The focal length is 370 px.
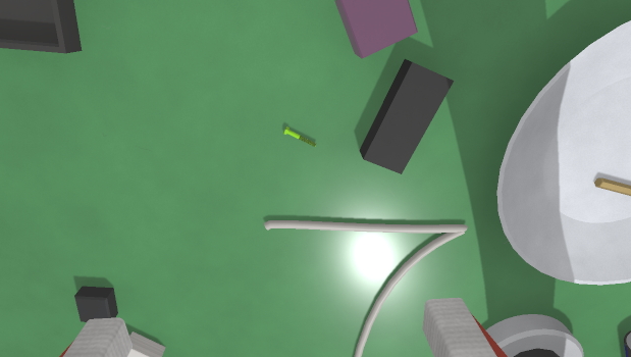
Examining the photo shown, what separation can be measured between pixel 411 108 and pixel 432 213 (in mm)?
90

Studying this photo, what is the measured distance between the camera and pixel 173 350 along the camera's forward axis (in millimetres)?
329

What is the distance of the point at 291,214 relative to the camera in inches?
10.94

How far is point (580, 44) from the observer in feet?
0.785

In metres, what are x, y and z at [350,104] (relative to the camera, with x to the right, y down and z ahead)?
(0.022, -0.048, 0.248)

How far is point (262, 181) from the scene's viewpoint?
266mm

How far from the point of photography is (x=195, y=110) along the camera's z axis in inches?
9.63

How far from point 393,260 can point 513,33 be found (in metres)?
0.174

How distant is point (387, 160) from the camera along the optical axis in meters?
0.245

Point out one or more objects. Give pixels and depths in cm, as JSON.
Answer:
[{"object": "bolt", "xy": [299, 137], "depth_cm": 25.1}, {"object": "cube", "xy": [377, 14], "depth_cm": 19.8}, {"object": "plate", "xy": [629, 136], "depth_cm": 26.0}, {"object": "block", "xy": [405, 116], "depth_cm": 23.4}]

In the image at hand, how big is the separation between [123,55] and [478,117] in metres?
0.230

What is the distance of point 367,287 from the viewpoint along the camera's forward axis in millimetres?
308

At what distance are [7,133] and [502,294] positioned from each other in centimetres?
39.1

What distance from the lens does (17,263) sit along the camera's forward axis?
0.286m

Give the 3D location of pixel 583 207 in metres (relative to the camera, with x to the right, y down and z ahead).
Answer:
(0.195, 0.022, 0.281)
